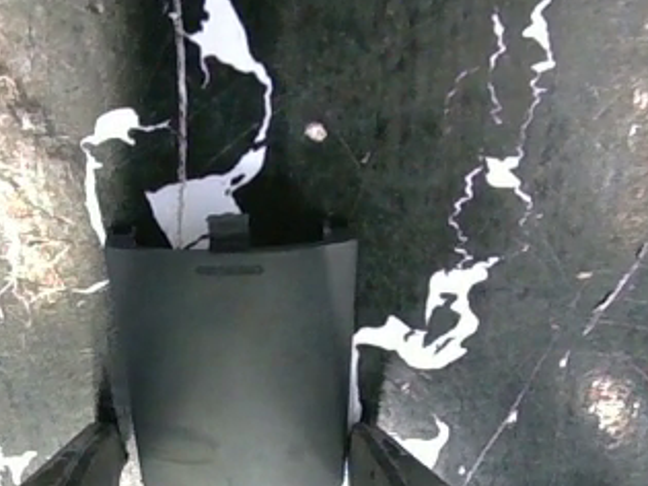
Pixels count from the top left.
(1) Point x=459, y=87 — depth? A rough figure will do.
Solution: The distance between the lens and point x=459, y=87 is 0.12 m.
(2) Point x=210, y=194 — depth? A rough figure will do.
Solution: The distance between the camera and point x=210, y=194 comes out to 0.12 m.
(3) How far does the camera sit from point x=23, y=50? A rough figure will do.
Solution: Looking through the camera, point x=23, y=50 is about 0.11 m away.
(4) Not the pixel distance, the real one: how far is point x=375, y=386 from point x=210, y=194? A rough figure will do.
Solution: The straight-line distance between point x=375, y=386 and point x=210, y=194 is 0.05 m.
(5) depth of point x=252, y=54
A rough figure will do.
Solution: The distance between the camera and point x=252, y=54 comes out to 0.11 m.
(6) Point x=38, y=250 to point x=459, y=87, how far? A rough figure will do.
Solution: The distance of point x=38, y=250 from point x=459, y=87 is about 0.07 m.
(7) Less than 0.1 m from the camera: is that where point x=38, y=250 is?
Solution: No
(8) How far is it from point x=23, y=50 over to point x=252, y=54? A rough figure will do.
Solution: Measured in 3D, the distance from point x=23, y=50 to point x=252, y=54 is 0.03 m.
